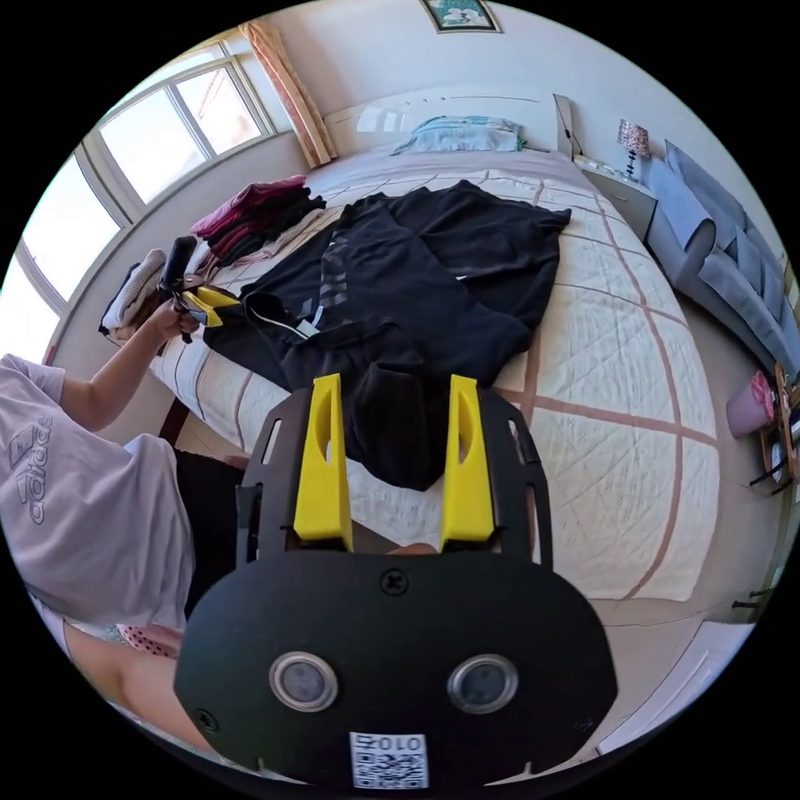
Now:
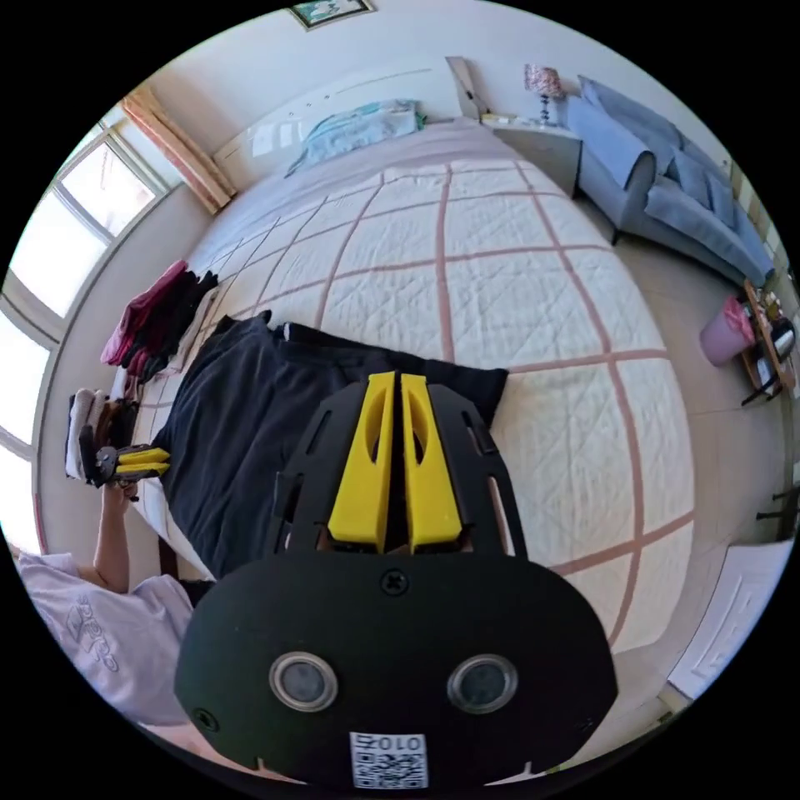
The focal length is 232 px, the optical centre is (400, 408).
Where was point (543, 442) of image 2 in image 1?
[592, 332]
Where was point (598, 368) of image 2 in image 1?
[632, 312]
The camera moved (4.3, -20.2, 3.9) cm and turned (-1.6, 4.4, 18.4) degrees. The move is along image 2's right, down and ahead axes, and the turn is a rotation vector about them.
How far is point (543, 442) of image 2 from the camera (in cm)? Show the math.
Match in image 1: (592, 332)
Lens distortion: too large to triangulate
Depth by eye ≈ 19.7 cm
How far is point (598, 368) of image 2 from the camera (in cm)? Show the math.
Match in image 1: (632, 312)
Lens distortion: too large to triangulate
Depth by eye ≈ 19.9 cm
